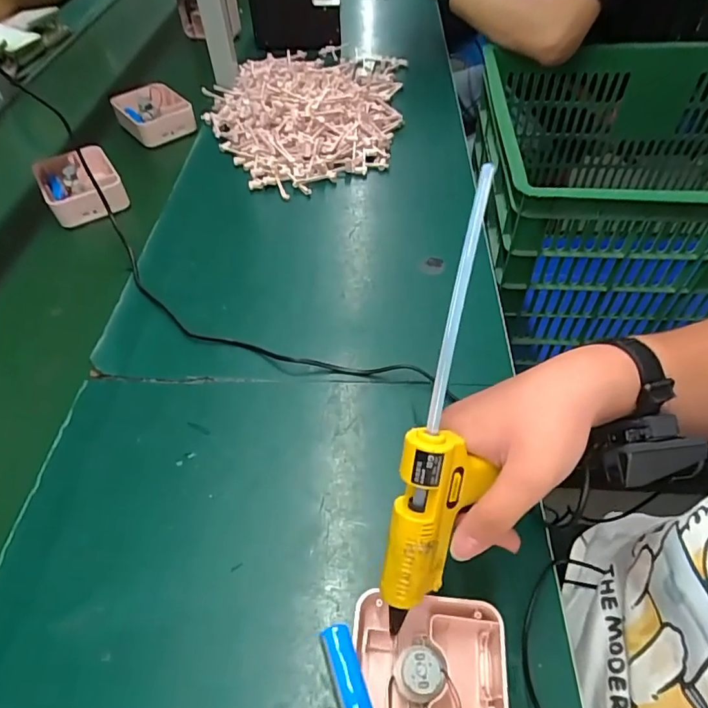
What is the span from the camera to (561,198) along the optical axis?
58.7cm

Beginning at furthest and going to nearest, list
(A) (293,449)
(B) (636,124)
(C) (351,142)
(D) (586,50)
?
(B) (636,124), (D) (586,50), (C) (351,142), (A) (293,449)

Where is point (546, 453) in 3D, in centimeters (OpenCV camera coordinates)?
(11.8, 6.1, 29.9)

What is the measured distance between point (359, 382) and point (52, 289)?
397mm

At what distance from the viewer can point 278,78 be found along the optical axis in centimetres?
88.1

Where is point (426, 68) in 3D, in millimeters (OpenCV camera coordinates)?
(148, -584, 1017)

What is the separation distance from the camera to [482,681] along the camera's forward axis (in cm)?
32.6

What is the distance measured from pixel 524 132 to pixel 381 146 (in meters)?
0.403

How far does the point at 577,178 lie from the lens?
1.049 meters

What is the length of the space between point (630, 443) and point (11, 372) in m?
0.591

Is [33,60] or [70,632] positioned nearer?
[70,632]

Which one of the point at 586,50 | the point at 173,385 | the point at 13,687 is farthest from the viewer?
the point at 586,50

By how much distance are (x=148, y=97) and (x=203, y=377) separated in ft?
2.049

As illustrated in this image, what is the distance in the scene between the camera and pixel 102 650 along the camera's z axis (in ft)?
1.161

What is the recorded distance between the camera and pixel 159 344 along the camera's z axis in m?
0.532

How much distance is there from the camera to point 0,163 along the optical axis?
3.137ft

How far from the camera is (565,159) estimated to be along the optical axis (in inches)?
40.25

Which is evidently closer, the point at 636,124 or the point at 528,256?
the point at 528,256

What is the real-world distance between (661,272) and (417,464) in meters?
0.572

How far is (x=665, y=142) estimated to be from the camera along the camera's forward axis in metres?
0.966

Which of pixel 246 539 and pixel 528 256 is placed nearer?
pixel 246 539

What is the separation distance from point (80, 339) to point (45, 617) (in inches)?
11.97

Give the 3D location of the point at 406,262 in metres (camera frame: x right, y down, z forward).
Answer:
(0.067, -0.115, 0.623)
